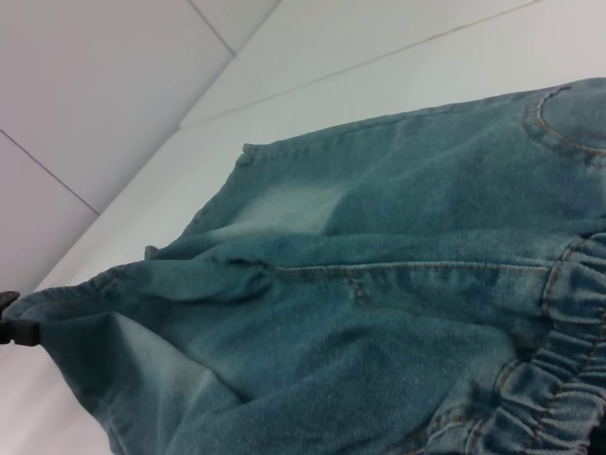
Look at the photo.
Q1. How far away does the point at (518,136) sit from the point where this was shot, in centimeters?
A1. approx. 29cm

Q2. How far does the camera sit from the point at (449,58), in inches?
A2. approx. 20in

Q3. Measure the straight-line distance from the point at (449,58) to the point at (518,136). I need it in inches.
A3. approx. 9in

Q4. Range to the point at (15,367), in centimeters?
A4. approx. 66cm

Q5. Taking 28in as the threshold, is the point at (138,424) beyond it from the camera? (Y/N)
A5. N

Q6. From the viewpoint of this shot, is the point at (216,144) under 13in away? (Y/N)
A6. N

